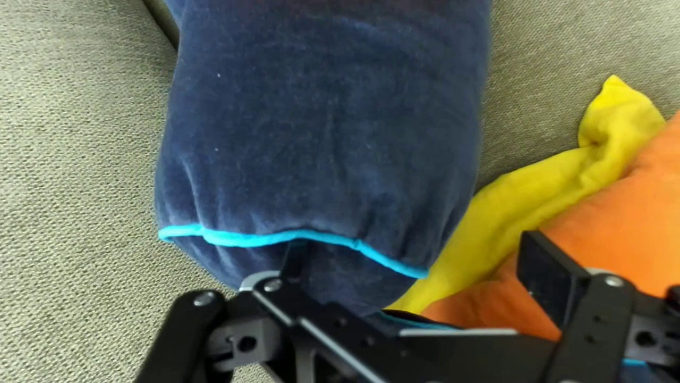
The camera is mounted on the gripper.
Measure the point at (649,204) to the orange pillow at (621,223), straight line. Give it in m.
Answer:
0.023 metres
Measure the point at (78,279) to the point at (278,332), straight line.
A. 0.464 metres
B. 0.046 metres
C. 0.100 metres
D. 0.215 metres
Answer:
D.
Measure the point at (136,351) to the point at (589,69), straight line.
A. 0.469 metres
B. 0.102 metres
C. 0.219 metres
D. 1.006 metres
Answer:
A.
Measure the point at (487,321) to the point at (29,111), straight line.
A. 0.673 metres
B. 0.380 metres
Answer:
B.
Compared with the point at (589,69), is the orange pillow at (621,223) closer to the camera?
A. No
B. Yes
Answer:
B.
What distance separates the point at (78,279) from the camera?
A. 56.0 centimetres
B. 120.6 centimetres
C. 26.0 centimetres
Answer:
C.
